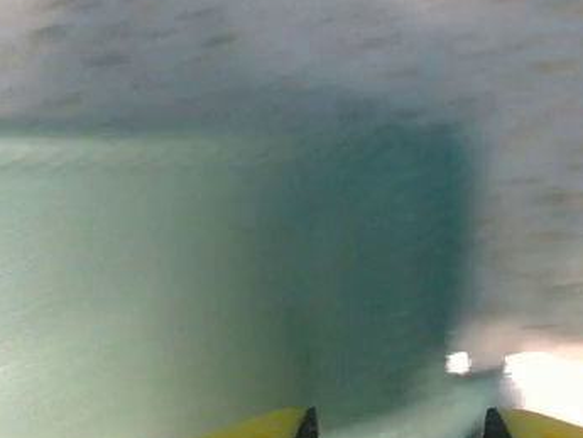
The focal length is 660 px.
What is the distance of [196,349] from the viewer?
0.129 metres

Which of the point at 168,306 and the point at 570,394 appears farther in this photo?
the point at 168,306

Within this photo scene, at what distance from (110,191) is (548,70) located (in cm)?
7.9

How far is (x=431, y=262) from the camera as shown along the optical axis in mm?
109

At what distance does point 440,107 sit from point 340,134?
17 millimetres

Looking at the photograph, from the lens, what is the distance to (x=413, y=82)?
102 millimetres

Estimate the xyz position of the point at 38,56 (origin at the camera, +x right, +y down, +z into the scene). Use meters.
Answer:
(-0.044, -0.029, 0.124)

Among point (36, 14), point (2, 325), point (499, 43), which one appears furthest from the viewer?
point (2, 325)

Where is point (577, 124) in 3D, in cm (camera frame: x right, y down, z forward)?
(4.3, -1.4, 9.5)

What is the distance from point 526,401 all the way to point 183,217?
2.71 inches

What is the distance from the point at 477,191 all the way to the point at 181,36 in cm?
5.5

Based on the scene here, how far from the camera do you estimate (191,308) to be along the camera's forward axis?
0.417 ft

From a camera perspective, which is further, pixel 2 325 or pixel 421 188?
pixel 2 325

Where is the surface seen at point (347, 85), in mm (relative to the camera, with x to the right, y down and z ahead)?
(9, -22, 106)

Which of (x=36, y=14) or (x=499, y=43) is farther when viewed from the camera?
(x=36, y=14)

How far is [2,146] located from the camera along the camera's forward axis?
5.19 inches

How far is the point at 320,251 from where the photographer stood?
0.115m

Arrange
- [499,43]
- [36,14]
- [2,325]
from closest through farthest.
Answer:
[499,43] < [36,14] < [2,325]

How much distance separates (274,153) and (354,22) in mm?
26

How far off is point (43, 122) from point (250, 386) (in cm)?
6.2

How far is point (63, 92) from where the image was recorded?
124 mm

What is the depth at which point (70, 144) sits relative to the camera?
12.7 cm

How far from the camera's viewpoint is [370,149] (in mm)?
108
